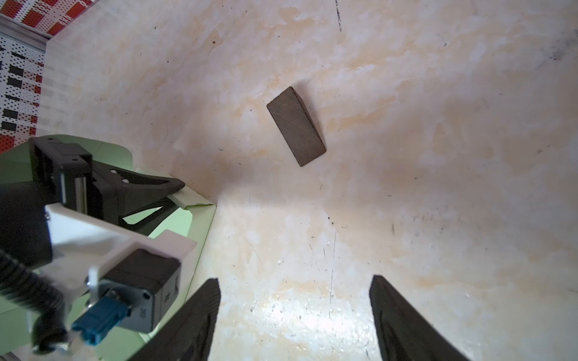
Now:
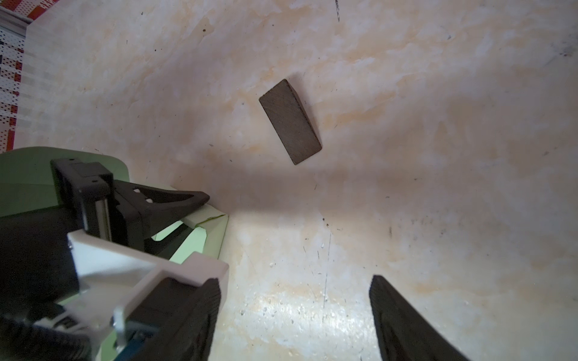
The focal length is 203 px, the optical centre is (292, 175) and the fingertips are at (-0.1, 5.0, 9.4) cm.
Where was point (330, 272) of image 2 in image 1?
[335, 268]
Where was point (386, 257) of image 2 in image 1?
[389, 252]
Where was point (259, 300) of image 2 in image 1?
[268, 297]
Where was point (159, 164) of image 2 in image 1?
[171, 168]
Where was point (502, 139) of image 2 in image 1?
[497, 139]
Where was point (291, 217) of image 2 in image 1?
[298, 216]
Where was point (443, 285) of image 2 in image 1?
[444, 279]
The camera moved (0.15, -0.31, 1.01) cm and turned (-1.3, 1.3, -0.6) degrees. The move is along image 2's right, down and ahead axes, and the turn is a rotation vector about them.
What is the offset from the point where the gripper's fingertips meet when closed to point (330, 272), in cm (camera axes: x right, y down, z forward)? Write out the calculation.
In image 1: (335, 268)
Lens distortion: small, but non-square pixels can throw off triangulation
Estimated depth ≈ 16.9 cm
Right of the camera ≈ 3.1 cm
Down from the camera ≈ 7.5 cm
Offset = (right, down, depth) − fingertips = (3.1, 7.5, 16.9) − (-0.1, 5.0, 9.4) = (3.2, 2.5, 7.5) cm
Between the fingers? no
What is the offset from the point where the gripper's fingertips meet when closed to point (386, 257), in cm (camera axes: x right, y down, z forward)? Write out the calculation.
In image 1: (389, 252)
Lens distortion: small, but non-square pixels can throw off triangulation
Estimated depth ≈ 15.4 cm
Right of the camera ≈ 7.1 cm
Down from the camera ≈ 5.8 cm
Offset = (right, down, depth) − fingertips = (7.1, 5.8, 15.4) − (-0.1, 5.0, 9.4) = (7.2, 0.8, 6.0) cm
Between the fingers? no
